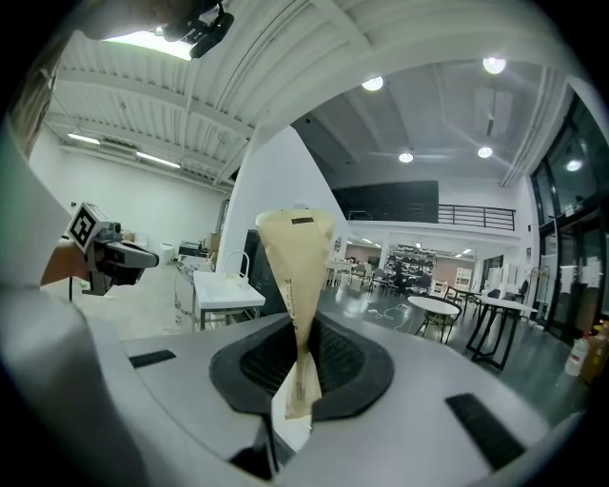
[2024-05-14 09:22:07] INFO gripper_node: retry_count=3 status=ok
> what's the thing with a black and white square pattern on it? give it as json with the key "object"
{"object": "handheld device with a square marker"}
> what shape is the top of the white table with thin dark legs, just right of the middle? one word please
round
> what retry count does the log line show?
the log line shows a retry count of 3.
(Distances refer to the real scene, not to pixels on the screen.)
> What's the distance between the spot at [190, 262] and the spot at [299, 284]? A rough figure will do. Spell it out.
two hundred centimetres
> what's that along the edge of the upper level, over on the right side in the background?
a dark metal railing
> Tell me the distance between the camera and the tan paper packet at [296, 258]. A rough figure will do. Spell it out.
ten centimetres
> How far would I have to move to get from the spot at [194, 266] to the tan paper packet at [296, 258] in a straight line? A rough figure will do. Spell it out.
one hundred ninety-six centimetres
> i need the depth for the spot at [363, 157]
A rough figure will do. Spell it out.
six hundred sixty-seven centimetres
